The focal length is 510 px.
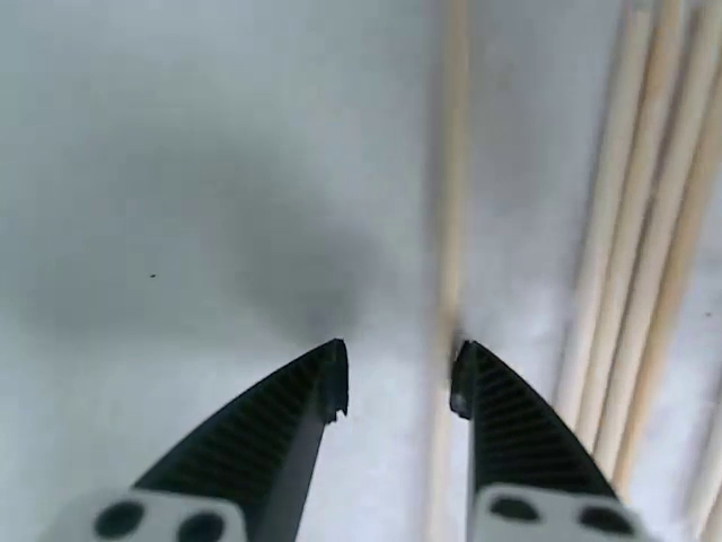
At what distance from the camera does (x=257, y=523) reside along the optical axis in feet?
0.26

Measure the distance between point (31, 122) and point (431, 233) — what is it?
10.3 centimetres

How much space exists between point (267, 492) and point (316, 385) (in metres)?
0.03

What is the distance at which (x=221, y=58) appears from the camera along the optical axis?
12.0 centimetres

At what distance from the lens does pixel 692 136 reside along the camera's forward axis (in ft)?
0.42

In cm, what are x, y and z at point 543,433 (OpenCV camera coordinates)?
(3.5, 3.2, 9.7)

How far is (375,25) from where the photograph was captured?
0.12 m

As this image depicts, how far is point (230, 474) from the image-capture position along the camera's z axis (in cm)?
8.9

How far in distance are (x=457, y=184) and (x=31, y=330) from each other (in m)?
0.12

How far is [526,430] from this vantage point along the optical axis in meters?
0.10

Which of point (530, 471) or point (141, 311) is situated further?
point (141, 311)

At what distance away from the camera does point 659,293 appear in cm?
14.3

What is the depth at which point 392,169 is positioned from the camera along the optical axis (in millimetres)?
131

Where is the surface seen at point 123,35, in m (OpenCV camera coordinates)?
(-0.053, -0.052, 0.118)

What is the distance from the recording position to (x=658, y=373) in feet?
0.50

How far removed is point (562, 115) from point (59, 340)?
14.7cm

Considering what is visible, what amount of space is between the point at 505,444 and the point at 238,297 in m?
0.08

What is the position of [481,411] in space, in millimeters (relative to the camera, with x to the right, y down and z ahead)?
(26, 30, 104)

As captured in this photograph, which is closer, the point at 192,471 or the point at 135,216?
the point at 192,471

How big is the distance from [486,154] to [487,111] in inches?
0.42

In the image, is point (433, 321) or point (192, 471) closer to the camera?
point (192, 471)
